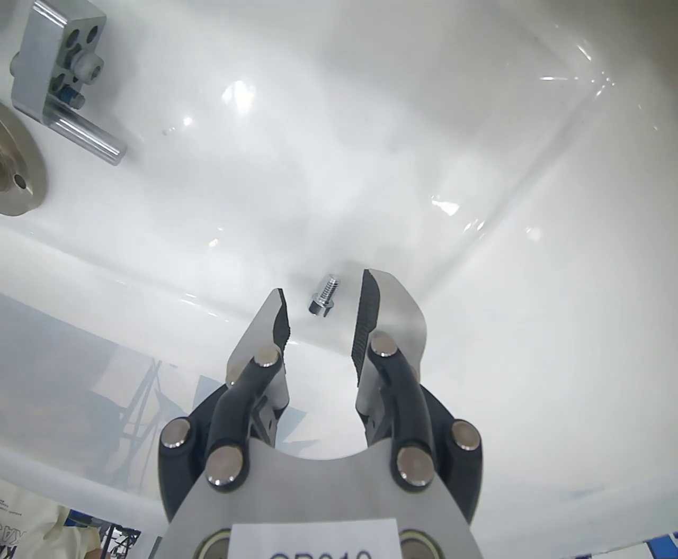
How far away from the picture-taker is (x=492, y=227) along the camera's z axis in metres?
0.12

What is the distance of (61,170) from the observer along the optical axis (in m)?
0.11

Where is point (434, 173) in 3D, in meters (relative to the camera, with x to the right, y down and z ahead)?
(0.044, -0.045, 0.113)

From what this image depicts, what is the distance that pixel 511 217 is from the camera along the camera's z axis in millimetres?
121

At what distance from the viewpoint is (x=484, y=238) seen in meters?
0.13

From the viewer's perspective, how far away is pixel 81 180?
0.12 metres

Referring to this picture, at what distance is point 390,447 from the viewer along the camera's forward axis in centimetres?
6.2

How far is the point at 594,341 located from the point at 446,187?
152 millimetres

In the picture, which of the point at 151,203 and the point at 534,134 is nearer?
the point at 534,134

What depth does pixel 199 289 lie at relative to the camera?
6.01 inches

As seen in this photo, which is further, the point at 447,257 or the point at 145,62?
the point at 447,257

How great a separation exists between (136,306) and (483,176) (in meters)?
0.21

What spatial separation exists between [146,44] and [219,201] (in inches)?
2.54

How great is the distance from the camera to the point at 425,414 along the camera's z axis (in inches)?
2.70

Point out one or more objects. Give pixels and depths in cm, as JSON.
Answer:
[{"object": "tray", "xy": [370, 132], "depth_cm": 10.5}, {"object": "bolt", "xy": [321, 299], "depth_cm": 14.9}]

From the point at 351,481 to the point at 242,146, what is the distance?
0.12m

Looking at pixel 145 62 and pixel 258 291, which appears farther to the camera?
pixel 258 291

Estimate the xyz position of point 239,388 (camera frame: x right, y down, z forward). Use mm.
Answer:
(-29, 35, 77)
